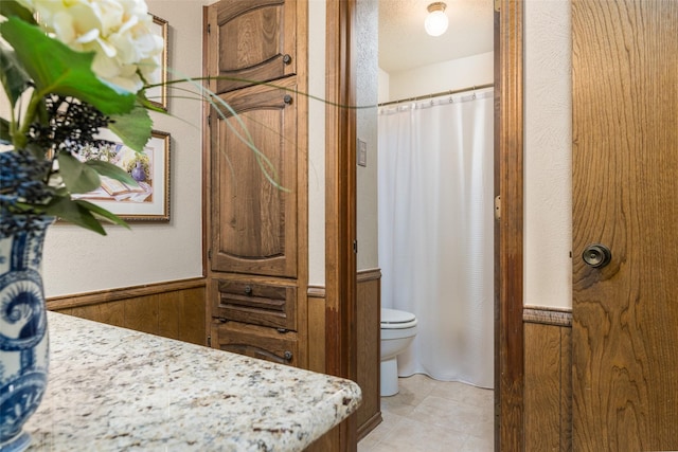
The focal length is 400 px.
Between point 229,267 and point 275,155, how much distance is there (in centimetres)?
64

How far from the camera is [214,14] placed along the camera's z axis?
217 centimetres

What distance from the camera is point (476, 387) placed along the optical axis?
2.67 metres

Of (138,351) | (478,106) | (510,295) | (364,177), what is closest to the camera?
(138,351)

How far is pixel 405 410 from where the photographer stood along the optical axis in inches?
91.6

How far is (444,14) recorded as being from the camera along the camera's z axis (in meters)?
2.53

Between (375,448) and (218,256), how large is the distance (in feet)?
4.06

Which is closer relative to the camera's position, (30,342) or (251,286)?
(30,342)

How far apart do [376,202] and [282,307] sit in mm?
761

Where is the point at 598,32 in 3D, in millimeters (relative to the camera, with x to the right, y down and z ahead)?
(746, -558, 1157)

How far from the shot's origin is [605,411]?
1151mm

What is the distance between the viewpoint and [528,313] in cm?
128

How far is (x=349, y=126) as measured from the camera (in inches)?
68.1

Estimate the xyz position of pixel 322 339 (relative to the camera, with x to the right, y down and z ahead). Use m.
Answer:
(-0.07, 0.49, 1.74)

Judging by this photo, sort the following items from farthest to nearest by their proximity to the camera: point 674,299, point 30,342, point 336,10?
1. point 336,10
2. point 674,299
3. point 30,342

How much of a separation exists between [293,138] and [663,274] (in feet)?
4.66

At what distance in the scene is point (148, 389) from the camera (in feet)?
1.87

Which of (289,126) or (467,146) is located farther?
(467,146)

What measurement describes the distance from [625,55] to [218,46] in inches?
71.9

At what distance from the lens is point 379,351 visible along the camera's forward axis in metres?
2.19

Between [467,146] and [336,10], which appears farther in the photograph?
[467,146]

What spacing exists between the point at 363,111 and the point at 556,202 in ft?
3.49

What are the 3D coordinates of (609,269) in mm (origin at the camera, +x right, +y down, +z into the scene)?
(769, 123, 1142)
